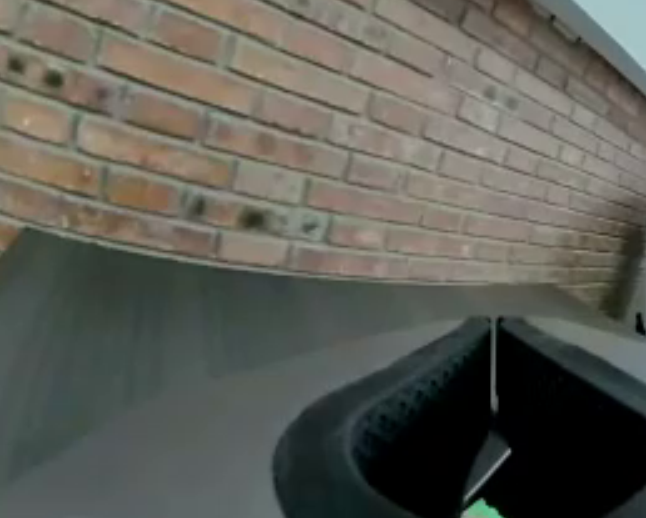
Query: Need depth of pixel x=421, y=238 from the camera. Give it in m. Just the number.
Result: 0.791
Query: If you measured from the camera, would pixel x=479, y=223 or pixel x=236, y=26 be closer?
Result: pixel x=236, y=26
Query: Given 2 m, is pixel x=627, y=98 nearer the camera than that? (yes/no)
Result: yes
